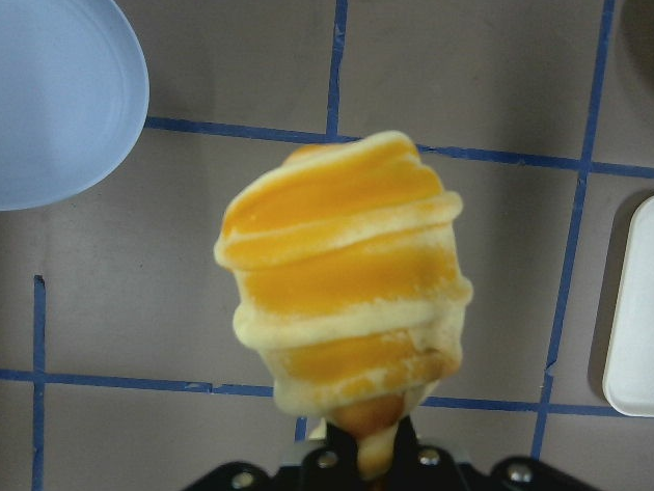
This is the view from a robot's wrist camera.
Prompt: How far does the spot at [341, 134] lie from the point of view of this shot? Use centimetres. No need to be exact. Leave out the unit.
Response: 43

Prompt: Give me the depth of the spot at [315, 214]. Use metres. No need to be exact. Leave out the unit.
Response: 0.13

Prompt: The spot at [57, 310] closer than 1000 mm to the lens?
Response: yes

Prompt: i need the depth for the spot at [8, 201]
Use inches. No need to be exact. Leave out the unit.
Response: 16

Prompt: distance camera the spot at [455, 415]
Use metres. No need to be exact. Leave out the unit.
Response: 0.48

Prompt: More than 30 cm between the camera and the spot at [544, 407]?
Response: yes

